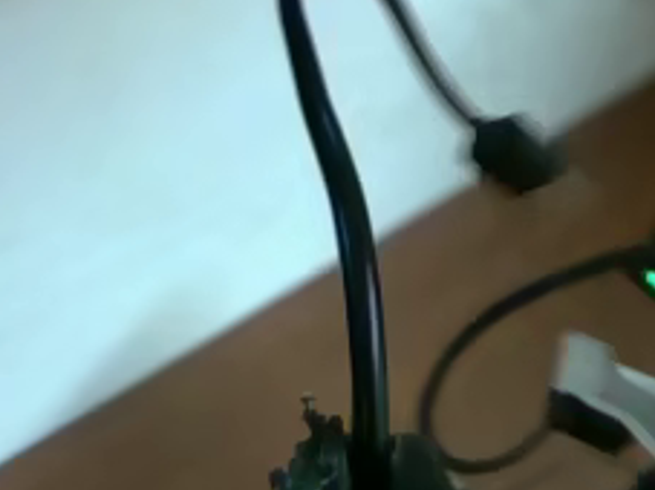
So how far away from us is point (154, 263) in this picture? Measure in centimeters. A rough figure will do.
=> Roughly 67 centimeters.
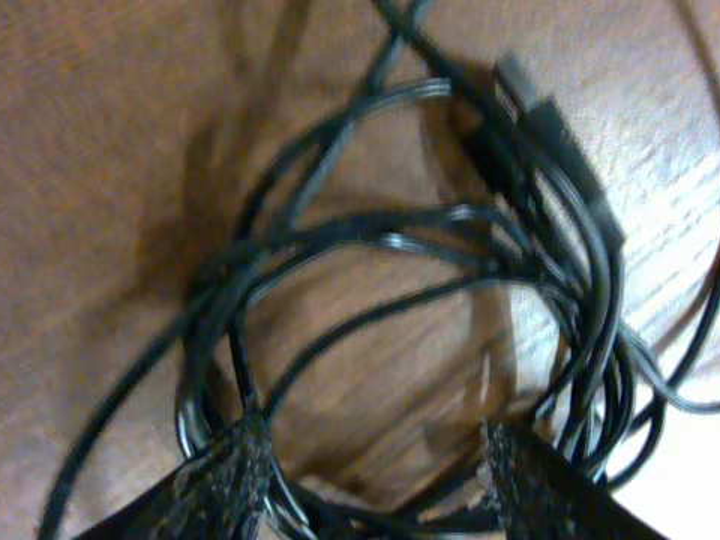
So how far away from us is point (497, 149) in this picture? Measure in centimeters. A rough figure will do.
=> Roughly 11 centimeters.
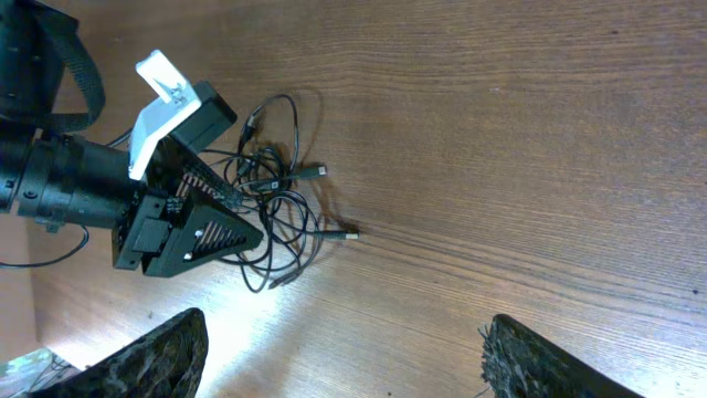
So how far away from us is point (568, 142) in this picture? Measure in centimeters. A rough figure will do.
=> Roughly 29 centimeters.
